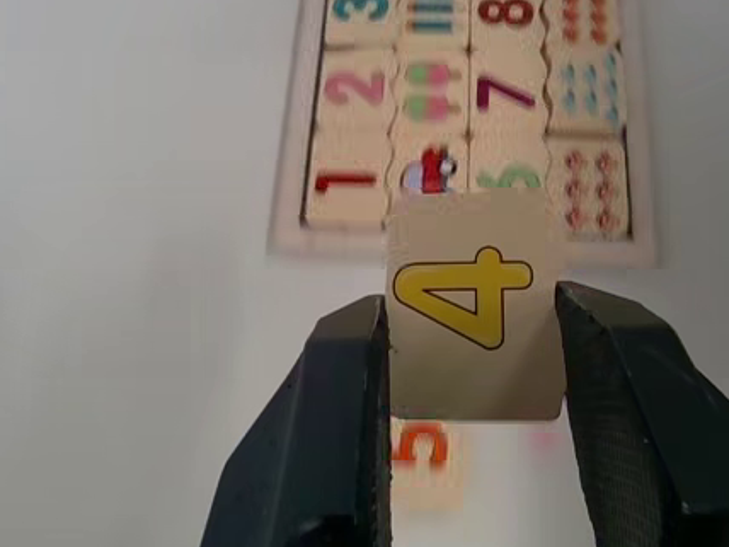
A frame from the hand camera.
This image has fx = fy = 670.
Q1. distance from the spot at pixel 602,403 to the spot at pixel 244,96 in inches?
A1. Roughly 7.8 in

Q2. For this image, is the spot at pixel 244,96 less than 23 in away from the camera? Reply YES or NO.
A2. YES

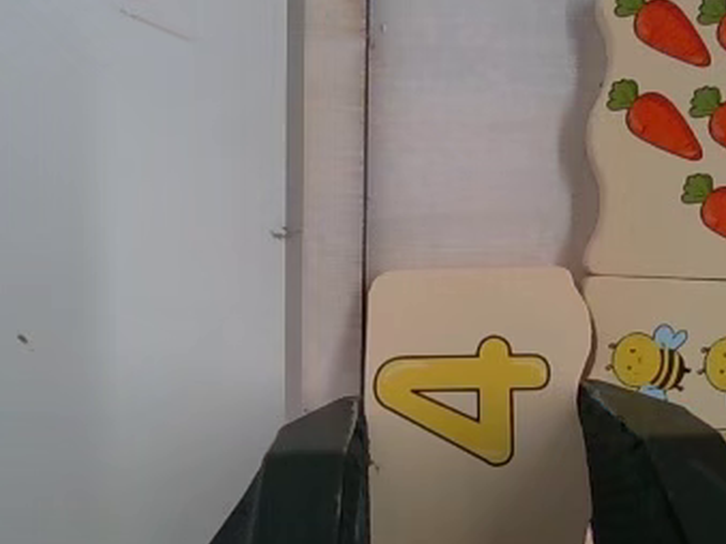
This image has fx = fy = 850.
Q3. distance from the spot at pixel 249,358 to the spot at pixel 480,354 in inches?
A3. Roughly 1.3 in

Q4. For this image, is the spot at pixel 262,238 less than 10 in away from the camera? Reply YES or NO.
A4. YES

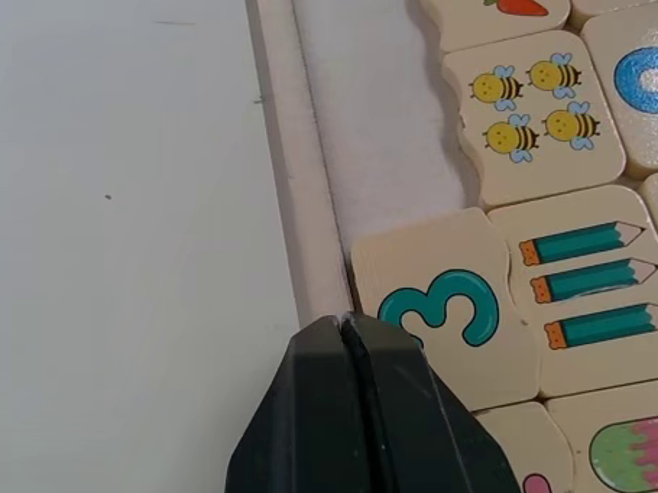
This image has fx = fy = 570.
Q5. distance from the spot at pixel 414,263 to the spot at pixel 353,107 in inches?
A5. Roughly 1.5 in

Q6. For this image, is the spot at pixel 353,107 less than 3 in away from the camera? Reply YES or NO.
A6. NO

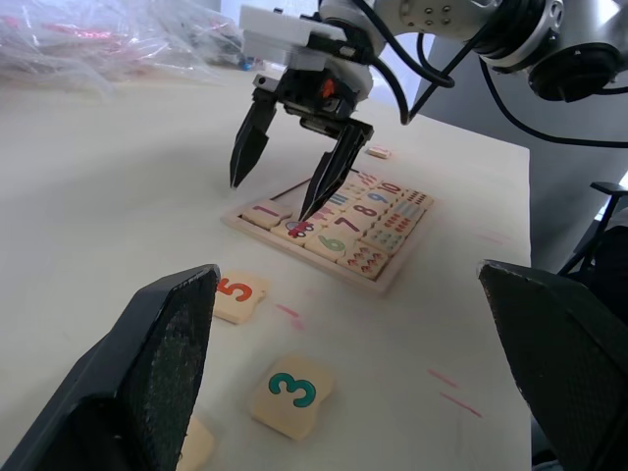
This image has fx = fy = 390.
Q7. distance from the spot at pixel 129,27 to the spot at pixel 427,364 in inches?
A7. Roughly 23.2 in

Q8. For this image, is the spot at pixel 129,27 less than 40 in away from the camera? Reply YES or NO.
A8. YES

